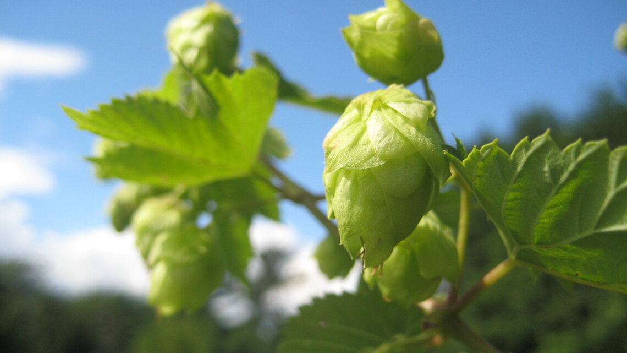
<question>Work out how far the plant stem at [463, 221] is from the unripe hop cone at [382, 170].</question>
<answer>2.1 inches</answer>
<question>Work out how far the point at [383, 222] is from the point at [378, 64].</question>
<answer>1.7 inches</answer>
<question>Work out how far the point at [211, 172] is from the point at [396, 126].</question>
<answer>4.7 inches</answer>
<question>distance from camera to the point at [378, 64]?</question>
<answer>5.4 inches</answer>
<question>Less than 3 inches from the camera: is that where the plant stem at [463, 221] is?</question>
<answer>no</answer>
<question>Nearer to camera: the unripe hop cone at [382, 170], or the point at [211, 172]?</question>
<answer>the unripe hop cone at [382, 170]</answer>
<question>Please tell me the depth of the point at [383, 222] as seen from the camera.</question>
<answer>4.2 inches</answer>
